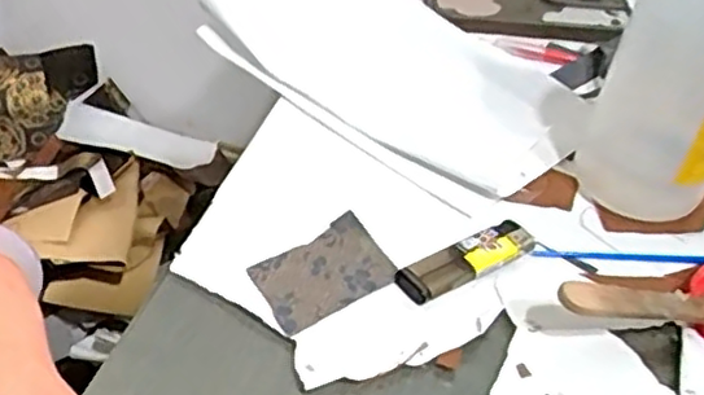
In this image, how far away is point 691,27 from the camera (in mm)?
459

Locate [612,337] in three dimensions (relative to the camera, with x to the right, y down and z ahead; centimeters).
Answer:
(12.7, 6.9, 39.9)

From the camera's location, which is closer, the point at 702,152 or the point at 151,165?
the point at 702,152

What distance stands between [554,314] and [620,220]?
0.323 ft

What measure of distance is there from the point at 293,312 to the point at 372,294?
44mm

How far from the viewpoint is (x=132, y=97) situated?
1009 millimetres

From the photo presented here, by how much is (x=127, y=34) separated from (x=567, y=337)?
0.778 meters

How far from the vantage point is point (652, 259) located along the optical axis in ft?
1.471

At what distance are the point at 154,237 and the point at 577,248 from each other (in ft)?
1.889

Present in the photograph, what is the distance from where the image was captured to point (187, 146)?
1001mm

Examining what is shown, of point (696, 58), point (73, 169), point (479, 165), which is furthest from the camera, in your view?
point (73, 169)

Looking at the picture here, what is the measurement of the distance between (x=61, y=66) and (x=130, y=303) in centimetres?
33.9

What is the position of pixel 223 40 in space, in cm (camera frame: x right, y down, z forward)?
(-9.1, -11.1, 56.3)

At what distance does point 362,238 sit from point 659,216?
6.91 inches

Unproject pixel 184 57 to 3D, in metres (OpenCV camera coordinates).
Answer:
(-0.208, -0.173, 0.987)

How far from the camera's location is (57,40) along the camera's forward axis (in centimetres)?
103.0

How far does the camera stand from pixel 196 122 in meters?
0.999

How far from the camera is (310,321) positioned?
1.254 feet

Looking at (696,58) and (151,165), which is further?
(151,165)

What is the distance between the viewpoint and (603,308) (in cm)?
37.4

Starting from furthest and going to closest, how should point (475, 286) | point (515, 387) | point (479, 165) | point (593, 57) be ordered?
point (593, 57), point (479, 165), point (475, 286), point (515, 387)

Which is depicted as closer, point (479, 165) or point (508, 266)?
point (508, 266)

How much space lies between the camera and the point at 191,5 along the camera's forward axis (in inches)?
37.87
